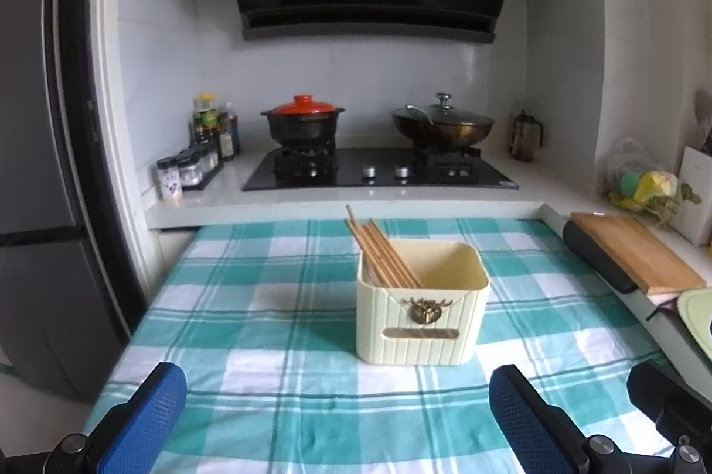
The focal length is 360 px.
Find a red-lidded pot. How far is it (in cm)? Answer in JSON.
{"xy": [301, 123], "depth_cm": 96.4}
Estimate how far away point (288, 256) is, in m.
0.730
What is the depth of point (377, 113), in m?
1.270
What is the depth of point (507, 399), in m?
0.095
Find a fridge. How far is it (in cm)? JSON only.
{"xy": [67, 223], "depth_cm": 78.1}
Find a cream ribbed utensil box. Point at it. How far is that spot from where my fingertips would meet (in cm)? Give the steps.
Where the fingertips would meet: pixel (335, 357), depth ≈ 13.1 cm
Cream ribbed utensil box: pixel (431, 323), depth ≈ 42.7 cm
Ahead = object depth - fingertip depth = 42.7 - 13.1 = 29.6 cm
Right of the fingertips ≈ 11.7 cm
Down from the fingertips ≈ 3.9 cm
Total distance = √(ahead² + right² + down²) = √(29.6² + 11.7² + 3.9²) = 32.1 cm
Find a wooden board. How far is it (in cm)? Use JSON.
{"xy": [633, 247], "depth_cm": 56.6}
